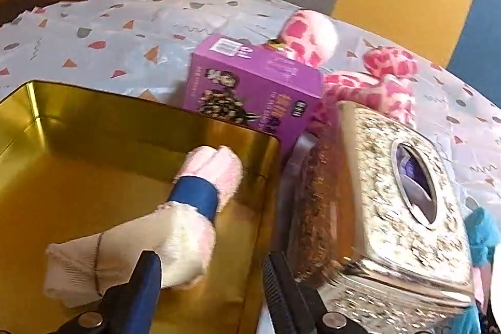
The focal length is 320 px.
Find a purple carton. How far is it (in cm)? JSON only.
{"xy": [242, 84], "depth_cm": 26.8}
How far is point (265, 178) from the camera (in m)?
0.30
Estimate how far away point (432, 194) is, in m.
0.19
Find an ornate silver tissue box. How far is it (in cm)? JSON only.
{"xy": [378, 234], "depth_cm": 15.8}
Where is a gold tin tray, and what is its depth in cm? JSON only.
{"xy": [58, 164], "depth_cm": 29.0}
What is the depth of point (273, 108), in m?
0.27
